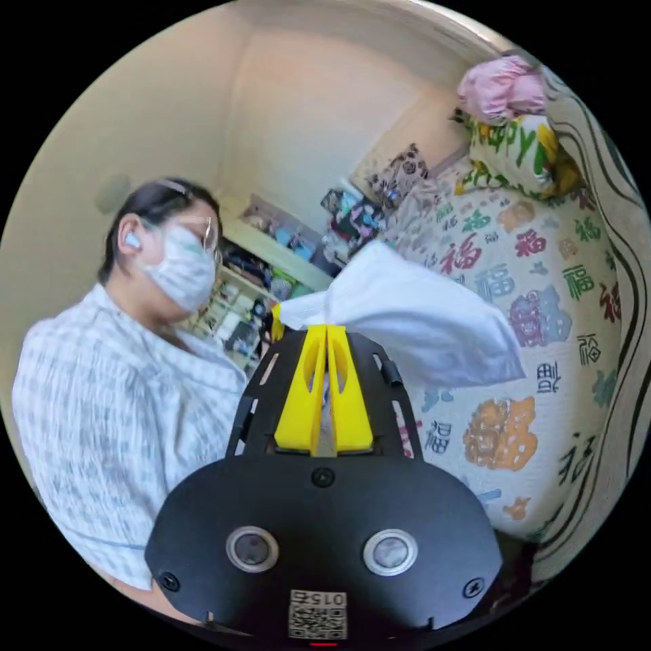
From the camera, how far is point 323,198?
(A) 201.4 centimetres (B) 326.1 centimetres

(A) 201.4 centimetres

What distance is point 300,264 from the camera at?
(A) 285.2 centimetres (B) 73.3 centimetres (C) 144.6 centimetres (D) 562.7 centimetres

(A) 285.2 centimetres

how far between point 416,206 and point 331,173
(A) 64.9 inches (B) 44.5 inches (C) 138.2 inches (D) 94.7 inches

(B) 44.5 inches

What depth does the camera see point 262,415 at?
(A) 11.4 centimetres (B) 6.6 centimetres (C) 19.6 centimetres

(B) 6.6 centimetres

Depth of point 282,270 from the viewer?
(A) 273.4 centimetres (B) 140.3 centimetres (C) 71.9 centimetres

(A) 273.4 centimetres

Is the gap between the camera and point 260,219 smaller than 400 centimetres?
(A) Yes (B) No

(A) Yes

